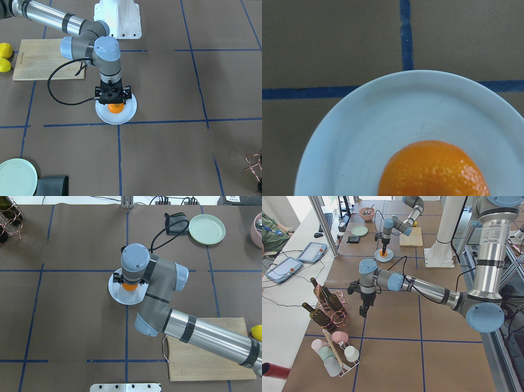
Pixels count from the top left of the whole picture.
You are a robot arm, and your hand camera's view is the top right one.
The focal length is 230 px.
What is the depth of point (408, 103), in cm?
18.9
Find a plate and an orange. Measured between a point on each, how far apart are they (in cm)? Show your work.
Plate: pixel (395, 107), depth ≈ 18.9 cm
Orange: pixel (433, 168), depth ≈ 15.4 cm
Gap in the image plane ≈ 4.5 cm
Depth gap = 18.9 - 15.4 = 3.5 cm
Straight-line distance = √(gap in the image plane² + depth gap²) = √(4.5² + 3.5²) = 5.7 cm
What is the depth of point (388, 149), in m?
0.19
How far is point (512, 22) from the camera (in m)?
0.20
